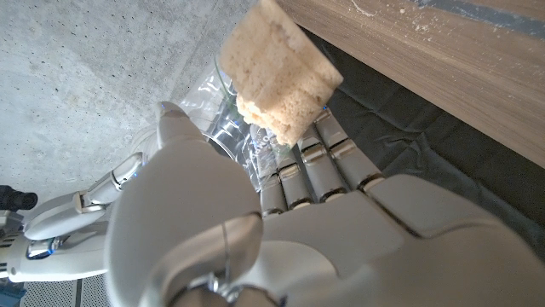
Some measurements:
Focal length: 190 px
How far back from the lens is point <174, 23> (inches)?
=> 30.2 in
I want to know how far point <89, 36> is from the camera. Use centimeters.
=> 67.1 cm
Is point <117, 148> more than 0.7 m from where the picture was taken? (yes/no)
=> yes
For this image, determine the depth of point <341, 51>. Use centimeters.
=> 59.4 cm
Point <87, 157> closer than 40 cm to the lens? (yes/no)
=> no
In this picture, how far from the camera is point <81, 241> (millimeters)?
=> 191 mm
